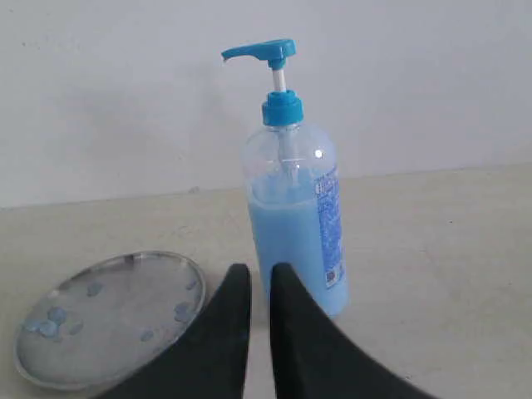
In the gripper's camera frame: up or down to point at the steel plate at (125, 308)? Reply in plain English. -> Down.
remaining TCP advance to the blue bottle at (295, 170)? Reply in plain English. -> 22.4 centimeters ahead.
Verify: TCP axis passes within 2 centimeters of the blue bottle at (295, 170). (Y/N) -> N
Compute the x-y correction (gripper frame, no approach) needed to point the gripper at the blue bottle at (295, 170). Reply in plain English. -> You'd move 2.9 centimeters right and 3.9 centimeters down.
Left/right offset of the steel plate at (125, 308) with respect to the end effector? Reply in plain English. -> Just about 15.8 centimeters left.
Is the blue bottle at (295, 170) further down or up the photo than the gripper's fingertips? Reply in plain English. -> The blue bottle at (295, 170) is further up in the photo.
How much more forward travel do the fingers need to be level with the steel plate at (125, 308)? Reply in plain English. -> About 30.1 centimeters, forward only.
